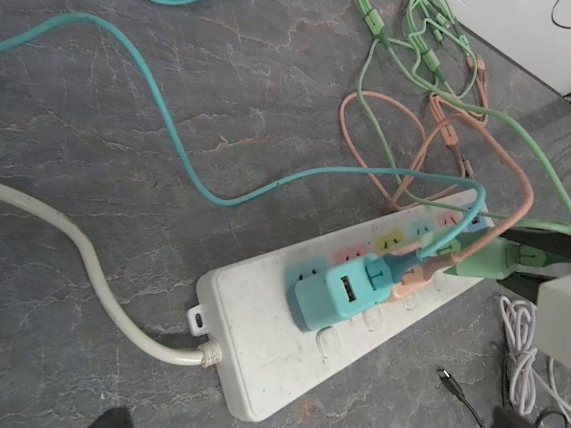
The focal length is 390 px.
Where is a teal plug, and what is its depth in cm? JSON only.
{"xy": [329, 298], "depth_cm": 20.1}
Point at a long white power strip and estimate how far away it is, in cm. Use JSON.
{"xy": [279, 358], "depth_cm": 21.5}
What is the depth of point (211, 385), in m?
0.220
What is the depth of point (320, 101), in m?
0.337
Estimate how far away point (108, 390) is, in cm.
19.2
